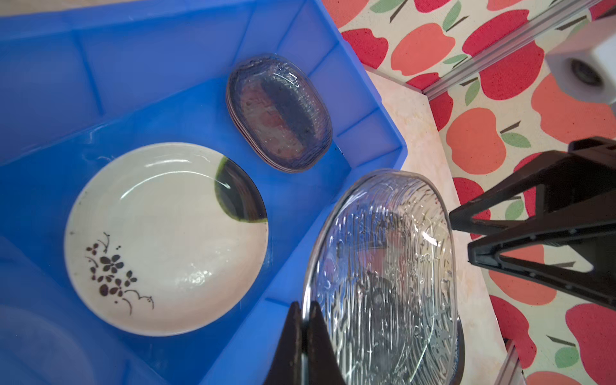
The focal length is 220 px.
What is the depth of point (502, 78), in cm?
59.5
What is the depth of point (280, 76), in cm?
29.5
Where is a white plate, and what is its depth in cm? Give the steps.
Pixel: (166, 239)
Endpoints: (110, 162), (222, 315)
Size in the image = √((222 − 110)² + (315 − 162)²) = 190 px
True size ≈ 14.8 cm
Depth = focal length × true size / size in the image = 220 × 14.8 / 190 = 17.1 cm
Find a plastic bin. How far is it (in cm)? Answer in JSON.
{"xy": [166, 49], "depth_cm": 17.4}
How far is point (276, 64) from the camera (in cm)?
28.8
